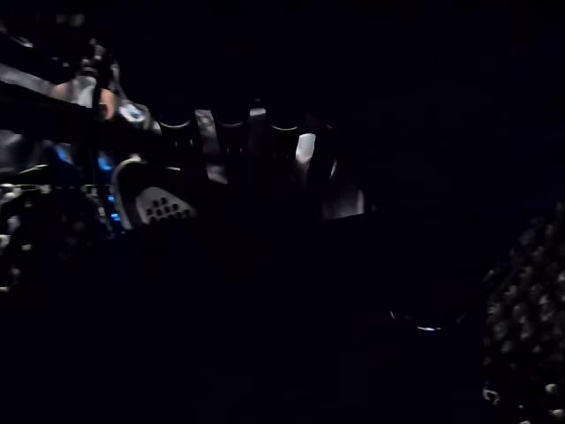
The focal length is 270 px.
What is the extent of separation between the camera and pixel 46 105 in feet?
0.242

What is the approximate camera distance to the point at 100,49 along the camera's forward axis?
0.075 meters

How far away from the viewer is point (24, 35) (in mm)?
62

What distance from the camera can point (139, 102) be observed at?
0.071 metres

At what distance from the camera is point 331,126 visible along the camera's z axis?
76 mm

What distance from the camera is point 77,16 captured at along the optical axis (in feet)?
0.196

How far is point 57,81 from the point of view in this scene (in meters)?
0.076
